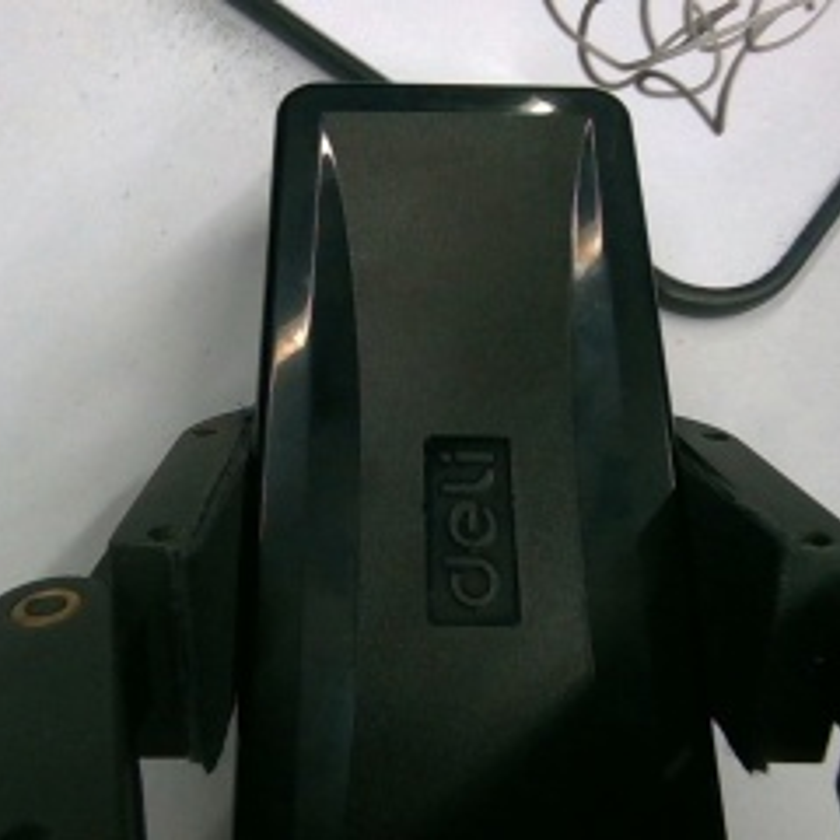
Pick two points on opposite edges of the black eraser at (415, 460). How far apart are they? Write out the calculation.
Physical span ~ 4.3 cm
Opposite edges: (260, 460), (670, 460)
Span in the image = 670 - 260 = 410 px
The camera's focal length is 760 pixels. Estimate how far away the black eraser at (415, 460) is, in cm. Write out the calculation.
Distance = focal length * physical span / span in the image = 760 * 4.3 / 410 = 8.0 cm
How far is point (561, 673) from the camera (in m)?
0.072
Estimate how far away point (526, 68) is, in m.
0.147
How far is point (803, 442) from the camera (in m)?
0.127
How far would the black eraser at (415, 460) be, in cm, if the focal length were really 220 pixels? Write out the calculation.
Distance = focal length * physical span / span in the image = 220 * 4.3 / 410 = 2.3 cm
